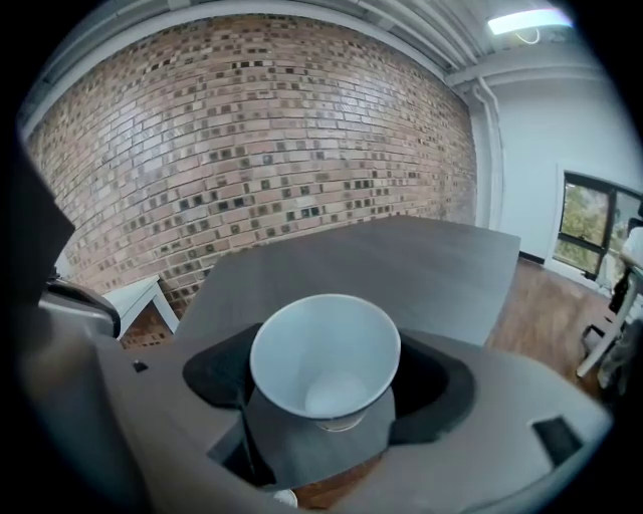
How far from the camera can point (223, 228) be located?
0.655m

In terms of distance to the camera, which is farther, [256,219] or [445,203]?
[445,203]

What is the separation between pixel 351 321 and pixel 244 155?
821 millimetres

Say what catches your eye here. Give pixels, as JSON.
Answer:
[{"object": "cup", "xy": [325, 356]}]

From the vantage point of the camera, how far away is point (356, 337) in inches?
3.56

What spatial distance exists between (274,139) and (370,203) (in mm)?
677

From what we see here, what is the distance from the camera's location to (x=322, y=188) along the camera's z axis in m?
0.792

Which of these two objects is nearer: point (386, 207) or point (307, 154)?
point (307, 154)

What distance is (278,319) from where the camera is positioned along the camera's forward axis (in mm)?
90

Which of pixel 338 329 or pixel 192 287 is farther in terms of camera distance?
pixel 192 287

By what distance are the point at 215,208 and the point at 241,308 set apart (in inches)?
22.89

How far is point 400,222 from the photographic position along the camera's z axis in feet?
2.631

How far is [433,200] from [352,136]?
101.0 centimetres

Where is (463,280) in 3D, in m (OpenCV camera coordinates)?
(0.298, 0.056, 0.252)

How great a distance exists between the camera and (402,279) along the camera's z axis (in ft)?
1.000

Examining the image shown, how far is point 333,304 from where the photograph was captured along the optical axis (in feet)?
0.315

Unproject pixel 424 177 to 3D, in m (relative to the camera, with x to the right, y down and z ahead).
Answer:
(0.875, -0.672, 1.090)

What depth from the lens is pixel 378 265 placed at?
380mm
